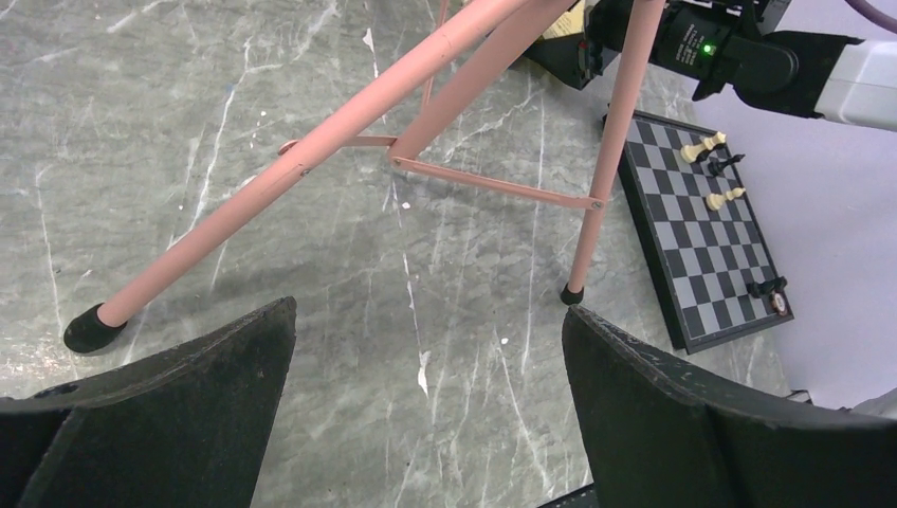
Q1. Would the gripper still be short of the pink metal tripod music stand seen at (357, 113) after advancing 40 mm in the direction it points? Reply YES or NO.
A1. YES

Q2. The pink metal tripod music stand sits on which side of the fingers, left or right?
A2. left

